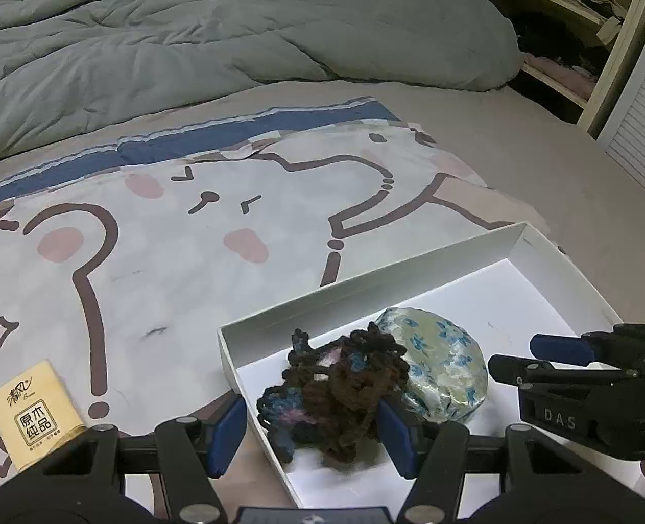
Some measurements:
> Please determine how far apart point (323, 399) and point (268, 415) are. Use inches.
About 1.3 inches apart.
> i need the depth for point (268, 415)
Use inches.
It's about 7.0 inches away.
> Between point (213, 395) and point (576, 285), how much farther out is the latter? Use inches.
Close to 3.3 inches.
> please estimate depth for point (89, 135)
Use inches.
17.1 inches from the camera.
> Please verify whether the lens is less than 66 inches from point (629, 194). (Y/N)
Y.
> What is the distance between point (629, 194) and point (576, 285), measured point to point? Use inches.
Best guess: 25.3 inches.
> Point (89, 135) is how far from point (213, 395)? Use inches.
16.6 inches or so.
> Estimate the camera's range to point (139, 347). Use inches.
It's 9.3 inches away.
